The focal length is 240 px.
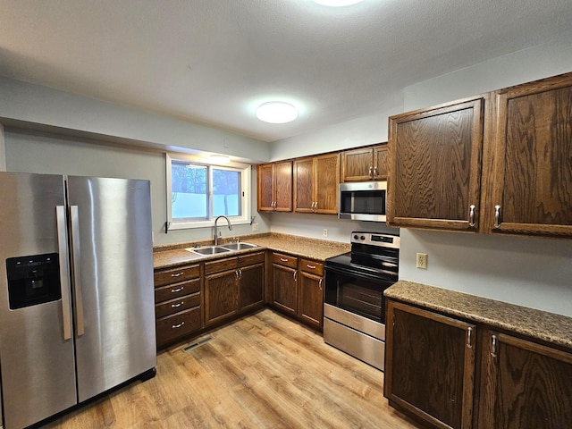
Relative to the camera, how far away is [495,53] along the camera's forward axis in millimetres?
1575

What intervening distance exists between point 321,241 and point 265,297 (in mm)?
1118

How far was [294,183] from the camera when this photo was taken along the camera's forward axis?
3.53 meters

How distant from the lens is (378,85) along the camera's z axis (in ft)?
6.64

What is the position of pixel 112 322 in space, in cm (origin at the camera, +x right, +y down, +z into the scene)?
(-135, 84, 190)

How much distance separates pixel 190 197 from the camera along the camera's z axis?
345 centimetres

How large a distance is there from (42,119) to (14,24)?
3.04ft

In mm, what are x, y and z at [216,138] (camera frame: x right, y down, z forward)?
(-906, -999, 3191)

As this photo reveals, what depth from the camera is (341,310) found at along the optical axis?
252 cm

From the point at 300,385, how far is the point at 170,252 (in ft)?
6.94

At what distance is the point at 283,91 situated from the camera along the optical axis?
212 centimetres

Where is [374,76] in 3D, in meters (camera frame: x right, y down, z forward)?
(0.68, -1.06, 1.88)

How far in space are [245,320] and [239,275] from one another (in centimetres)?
61

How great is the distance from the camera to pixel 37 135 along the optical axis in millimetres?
2273

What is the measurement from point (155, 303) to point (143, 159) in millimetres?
1683

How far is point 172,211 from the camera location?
325cm

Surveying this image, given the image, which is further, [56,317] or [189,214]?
[189,214]

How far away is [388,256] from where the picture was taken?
8.09ft

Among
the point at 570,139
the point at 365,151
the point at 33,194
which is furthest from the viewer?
the point at 365,151

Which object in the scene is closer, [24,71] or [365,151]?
[24,71]

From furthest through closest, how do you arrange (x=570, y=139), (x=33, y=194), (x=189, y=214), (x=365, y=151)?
(x=189, y=214)
(x=365, y=151)
(x=33, y=194)
(x=570, y=139)

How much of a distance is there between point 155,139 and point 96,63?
3.29ft

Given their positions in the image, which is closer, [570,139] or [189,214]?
[570,139]
